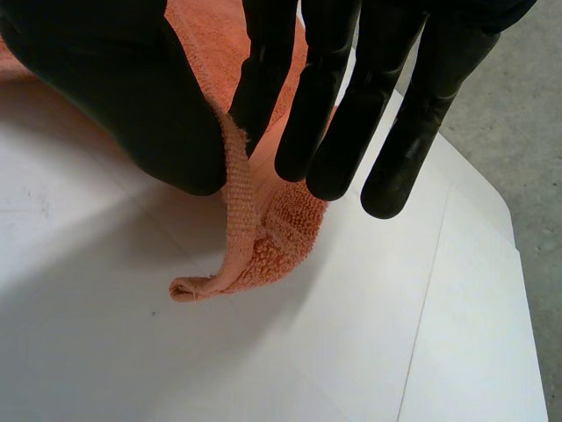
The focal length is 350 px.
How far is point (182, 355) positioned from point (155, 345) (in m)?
0.01

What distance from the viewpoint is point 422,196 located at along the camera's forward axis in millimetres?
360

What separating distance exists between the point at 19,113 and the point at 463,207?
1.406ft

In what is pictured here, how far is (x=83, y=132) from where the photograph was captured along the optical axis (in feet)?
0.55

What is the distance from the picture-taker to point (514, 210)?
58.4cm

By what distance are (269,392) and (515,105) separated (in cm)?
57.5

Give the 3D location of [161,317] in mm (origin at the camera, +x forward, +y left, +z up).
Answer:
(138, 47, -44)

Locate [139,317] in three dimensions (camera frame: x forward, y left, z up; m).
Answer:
(0.134, 0.054, -0.043)

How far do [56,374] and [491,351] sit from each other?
0.28 metres

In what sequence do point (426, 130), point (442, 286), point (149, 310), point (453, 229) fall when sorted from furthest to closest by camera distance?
point (453, 229) > point (442, 286) > point (149, 310) > point (426, 130)

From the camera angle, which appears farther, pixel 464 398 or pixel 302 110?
pixel 464 398

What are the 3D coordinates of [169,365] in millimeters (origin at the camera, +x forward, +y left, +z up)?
(130, 41, -59)

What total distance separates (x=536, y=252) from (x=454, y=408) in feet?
1.72

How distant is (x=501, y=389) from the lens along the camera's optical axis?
0.24m

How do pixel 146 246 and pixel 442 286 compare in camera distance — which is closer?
pixel 146 246

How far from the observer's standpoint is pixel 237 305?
16.1 centimetres

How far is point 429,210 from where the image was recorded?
348 millimetres

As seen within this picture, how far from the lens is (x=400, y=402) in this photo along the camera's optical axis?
18.3 cm

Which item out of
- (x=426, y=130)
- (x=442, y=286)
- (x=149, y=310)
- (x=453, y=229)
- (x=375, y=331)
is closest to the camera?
(x=426, y=130)

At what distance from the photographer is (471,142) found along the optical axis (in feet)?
1.88

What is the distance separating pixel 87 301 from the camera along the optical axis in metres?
0.13

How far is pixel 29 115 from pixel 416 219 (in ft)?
0.97
